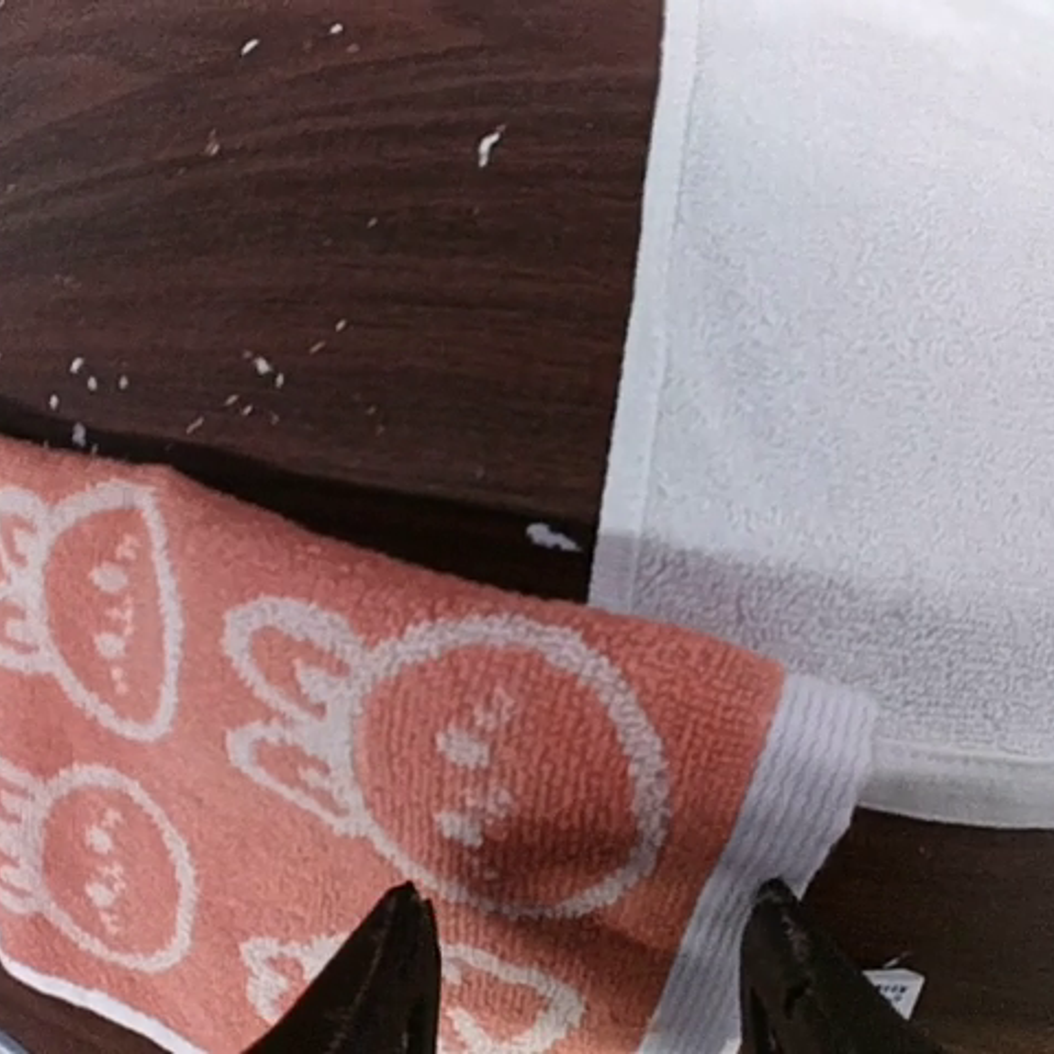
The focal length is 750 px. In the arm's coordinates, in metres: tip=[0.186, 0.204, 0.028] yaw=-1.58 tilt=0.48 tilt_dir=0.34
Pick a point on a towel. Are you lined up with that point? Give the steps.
Towel: pixel (938, 460)
Where the gripper would land: (600, 888)
Offset right in the picture ≈ 0.051 m
Offset up in the picture ≈ 0.062 m
Picture right, in the arm's axes = (cos(yaw), sin(yaw)) = (cos(-1.58), sin(-1.58)) = (-0.009, -1.000)
Picture up, in the arm's axes = (-sin(yaw), cos(yaw)) = (1.000, -0.009)
Move = offset right × picture right + offset up × picture up = 0.051 × (-0.009, -1.000) + 0.062 × (1.000, -0.009) = (0.062, -0.052) m
Goal = tip + move = (0.186, 0.204) + (0.062, -0.052) = (0.248, 0.152) m
Length of the move = √(0.062² + (-0.052)²) = 0.081 m
Lined up (within 0.02 m)? 0.081 ≥ 0.02, so no
